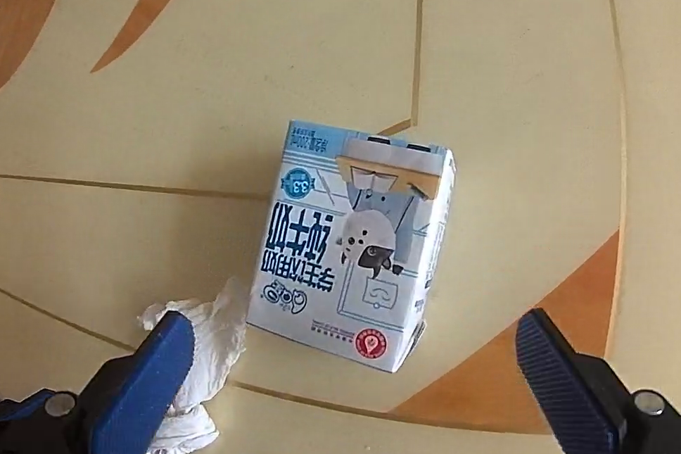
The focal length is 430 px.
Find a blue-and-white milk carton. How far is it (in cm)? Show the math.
Pixel: (360, 205)
Edges: (328, 351), (374, 135)
Size in the image = √((374 - 328)² + (351 - 135)²) = 221 px
Real size ≈ 8.1 cm
Distance = focal length × real size / size in the image = 430 × 8.1 / 221 = 15.8 cm
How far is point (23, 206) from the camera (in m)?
0.274
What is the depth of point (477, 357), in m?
0.180
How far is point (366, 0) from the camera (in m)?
0.210
